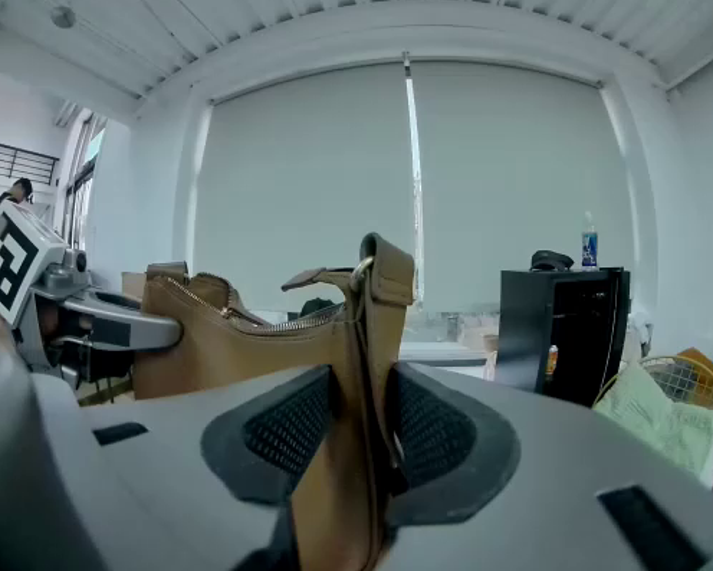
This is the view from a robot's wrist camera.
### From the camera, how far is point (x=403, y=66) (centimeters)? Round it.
Close to 107 centimeters.

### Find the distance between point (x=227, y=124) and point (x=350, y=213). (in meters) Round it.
~1.36 meters

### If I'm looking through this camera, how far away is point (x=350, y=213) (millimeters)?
1288 millimeters from the camera.

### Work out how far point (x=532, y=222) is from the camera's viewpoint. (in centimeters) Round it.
Point (x=532, y=222) sits about 107 centimeters away.

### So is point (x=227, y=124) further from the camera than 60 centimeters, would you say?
yes

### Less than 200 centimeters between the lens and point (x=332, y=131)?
yes

